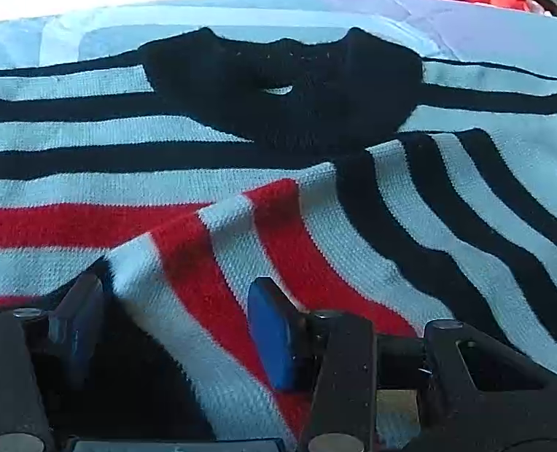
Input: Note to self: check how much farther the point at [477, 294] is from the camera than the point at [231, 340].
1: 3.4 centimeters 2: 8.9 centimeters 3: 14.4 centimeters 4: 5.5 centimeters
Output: 1
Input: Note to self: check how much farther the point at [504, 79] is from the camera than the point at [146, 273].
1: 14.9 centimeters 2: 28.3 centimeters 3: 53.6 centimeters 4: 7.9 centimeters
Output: 1
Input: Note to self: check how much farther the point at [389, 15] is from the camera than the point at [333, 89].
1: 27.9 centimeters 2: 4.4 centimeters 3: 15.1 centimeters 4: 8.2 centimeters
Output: 4
